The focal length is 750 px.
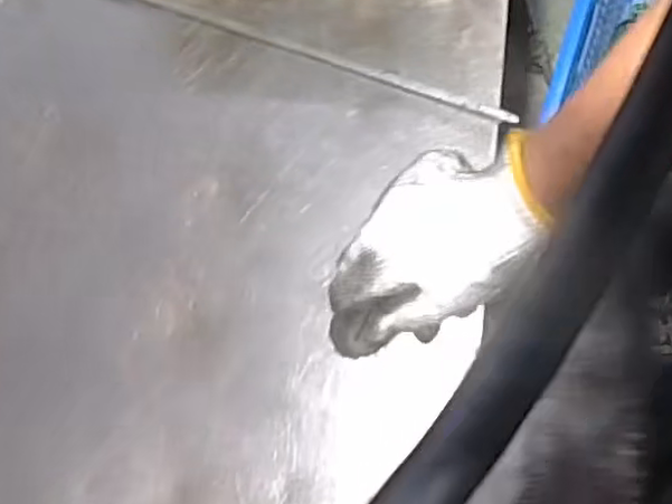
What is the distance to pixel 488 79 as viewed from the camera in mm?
448

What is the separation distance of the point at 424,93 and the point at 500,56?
5.3cm

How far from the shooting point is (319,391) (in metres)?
0.455

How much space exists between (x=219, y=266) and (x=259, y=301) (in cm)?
3.4

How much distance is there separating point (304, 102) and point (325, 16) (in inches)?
2.31

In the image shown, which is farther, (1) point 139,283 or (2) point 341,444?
(1) point 139,283

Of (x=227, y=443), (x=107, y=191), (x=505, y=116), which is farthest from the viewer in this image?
(x=107, y=191)

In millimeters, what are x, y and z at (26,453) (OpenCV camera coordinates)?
(-179, 120, 516)

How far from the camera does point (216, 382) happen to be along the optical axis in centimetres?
48.3

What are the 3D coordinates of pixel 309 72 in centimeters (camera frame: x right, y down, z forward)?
(-1.3, -11.4, 48.2)

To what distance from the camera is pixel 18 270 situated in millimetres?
543

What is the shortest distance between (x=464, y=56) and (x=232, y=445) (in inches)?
10.77

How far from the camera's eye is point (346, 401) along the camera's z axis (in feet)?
1.482

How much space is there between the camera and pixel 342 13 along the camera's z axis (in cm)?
48.3

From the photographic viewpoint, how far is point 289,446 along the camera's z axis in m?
0.460

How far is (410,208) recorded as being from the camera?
39.9 centimetres

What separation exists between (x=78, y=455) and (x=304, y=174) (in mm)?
215

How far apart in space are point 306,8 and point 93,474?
31.3 cm

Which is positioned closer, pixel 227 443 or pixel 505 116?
pixel 505 116

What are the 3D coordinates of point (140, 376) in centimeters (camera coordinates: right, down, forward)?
(-11.1, 7.4, 49.6)

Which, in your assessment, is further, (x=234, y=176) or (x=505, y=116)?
(x=234, y=176)

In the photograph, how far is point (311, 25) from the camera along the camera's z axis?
0.488m

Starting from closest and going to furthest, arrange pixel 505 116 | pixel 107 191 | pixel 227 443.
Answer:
pixel 505 116 < pixel 227 443 < pixel 107 191
